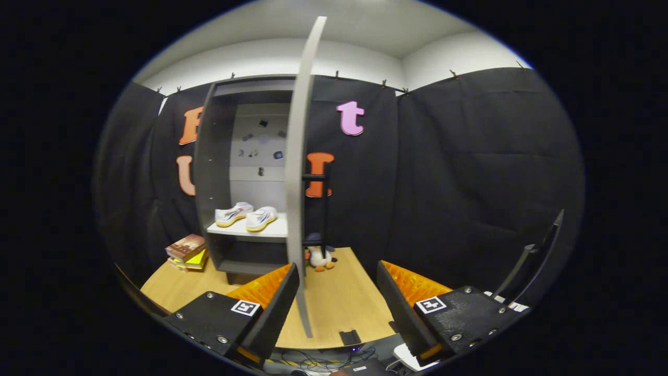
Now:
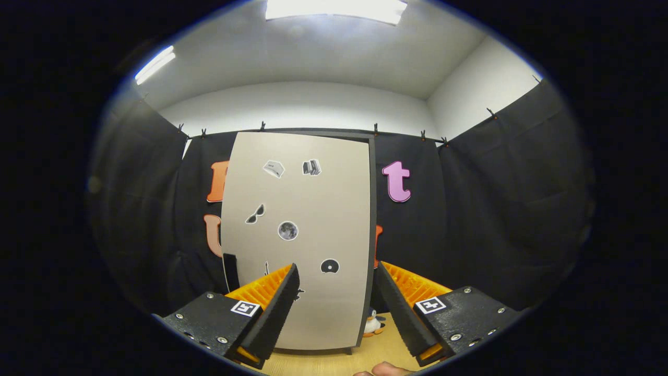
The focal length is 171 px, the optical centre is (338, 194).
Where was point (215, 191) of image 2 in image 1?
[187, 135]
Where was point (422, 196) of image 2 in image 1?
[375, 134]
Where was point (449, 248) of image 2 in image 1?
[401, 189]
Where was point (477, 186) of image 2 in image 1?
[433, 133]
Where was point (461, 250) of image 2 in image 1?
[412, 192]
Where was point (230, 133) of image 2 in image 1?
[203, 86]
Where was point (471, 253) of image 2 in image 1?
[422, 196]
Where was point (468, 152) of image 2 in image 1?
[425, 103]
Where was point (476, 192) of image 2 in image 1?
[431, 139]
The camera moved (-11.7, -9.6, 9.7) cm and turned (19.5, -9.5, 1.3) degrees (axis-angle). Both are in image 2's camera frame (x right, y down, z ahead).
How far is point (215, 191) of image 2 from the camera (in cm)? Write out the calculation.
In image 1: (187, 135)
Lens distortion: too large to triangulate
Estimated depth ≈ 83.7 cm
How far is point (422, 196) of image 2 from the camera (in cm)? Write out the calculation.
In image 1: (375, 134)
Lens distortion: too large to triangulate
Estimated depth ≈ 102.5 cm
